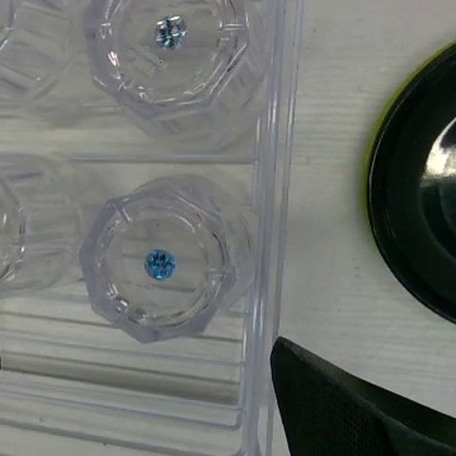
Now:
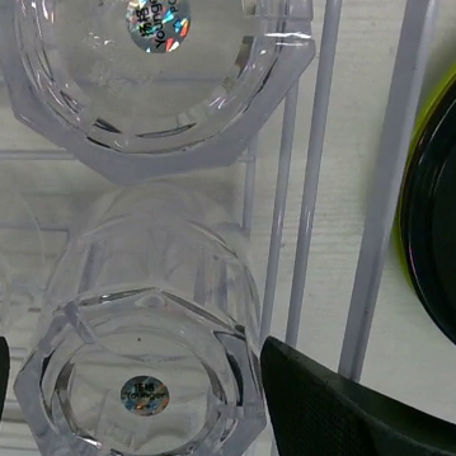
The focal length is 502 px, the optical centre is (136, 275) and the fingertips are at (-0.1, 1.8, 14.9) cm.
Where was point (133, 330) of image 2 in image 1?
[154, 217]
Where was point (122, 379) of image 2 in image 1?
[146, 250]
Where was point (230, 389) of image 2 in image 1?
[216, 257]
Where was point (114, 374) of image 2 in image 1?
[142, 247]
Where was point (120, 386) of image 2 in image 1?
[144, 256]
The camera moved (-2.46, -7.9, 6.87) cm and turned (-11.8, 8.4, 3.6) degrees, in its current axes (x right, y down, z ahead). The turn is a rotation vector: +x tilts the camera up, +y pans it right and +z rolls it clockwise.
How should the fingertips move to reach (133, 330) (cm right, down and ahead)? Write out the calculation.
In image 1: (154, 217)
Lens distortion: small
With the camera's turn undone = (154, 217) rotated by (11.8, -8.4, -3.6) degrees = (72, 109)
Shift in y = 109 - 330 = -221 px
Pixels from centre = 109 - 275 = -166 px
Depth = (focal length * move down - pixels from centre * move ahead) / shift = (502 * (-7.9) - (-166) * 6.87) / (-221) = (-3965.8 - (-1140.42)) / (-221) = -2825.38 / (-221) = 12.8 cm
Right of the camera = (x - centre x) * depth / focal length = (133 - 136) * 12.8 / 502 = -0.1 cm
Down from the camera = (y - centre y) * depth / focal length = (330 - 275) * 12.8 / 502 = 1.4 cm
From the fingertips = (right, down, depth) - fingertips = (-0.1, 1.4, 12.8) - (-0.1, 1.8, 14.9) = (0.0, -0.4, -2.1) cm
Would the fingertips close on that exact spot? no
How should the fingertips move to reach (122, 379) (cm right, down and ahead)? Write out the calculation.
In image 1: (146, 250)
Lens distortion: small
With the camera's turn undone = (146, 250) rotated by (11.8, -8.4, -3.6) degrees = (66, 145)
Shift in y = 145 - 379 = -234 px
Pixels from centre = 145 - 275 = -130 px
Depth = (focal length * move down - pixels from centre * move ahead) / shift = (502 * (-7.9) - (-130) * 6.87) / (-234) = (-3965.8 - (-893.1)) / (-234) = -3072.7 / (-234) = 13.1 cm
Right of the camera = (x - centre x) * depth / focal length = (122 - 136) * 13.1 / 502 = -0.4 cm
Down from the camera = (y - centre y) * depth / focal length = (379 - 275) * 13.1 / 502 = 2.7 cm
From the fingertips = (right, down, depth) - fingertips = (-0.4, 2.7, 13.1) - (-0.1, 1.8, 14.9) = (-0.3, 0.9, -1.8) cm
Would the fingertips close on that exact spot? yes
